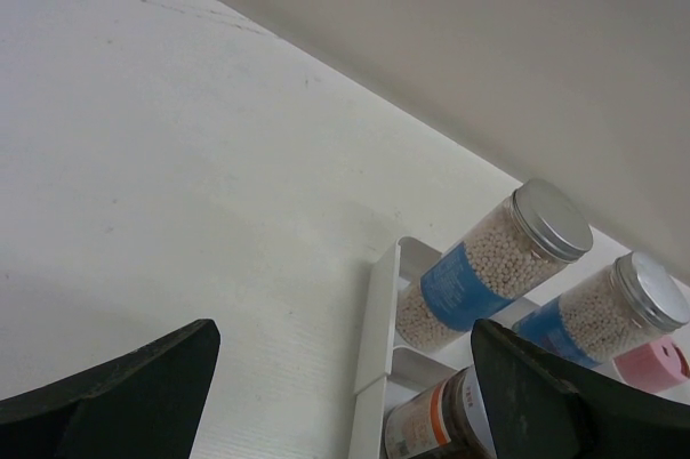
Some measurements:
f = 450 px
Is the blue-labelled jar at (x=537, y=233) to your left, gripper-wise? True or false?
false

Distance the end effector must still advance to draw level with the blue-labelled jar at (x=537, y=233), in mm? No need to be exact.
106 mm

